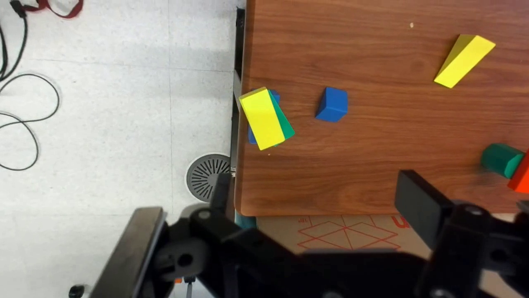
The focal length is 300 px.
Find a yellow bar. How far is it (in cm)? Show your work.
Position in the image: (263, 118)
Opposite edges: (251, 91), (275, 145)
Size in the image = √((275 - 251)² + (145 - 91)²) = 59 px
Actual size ≈ 6.1 cm
Depth = focal length · actual size / size in the image = 300 · 6.1 / 59 = 31.0 cm
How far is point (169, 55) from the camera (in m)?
1.019
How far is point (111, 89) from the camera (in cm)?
103.6
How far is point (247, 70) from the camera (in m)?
0.349
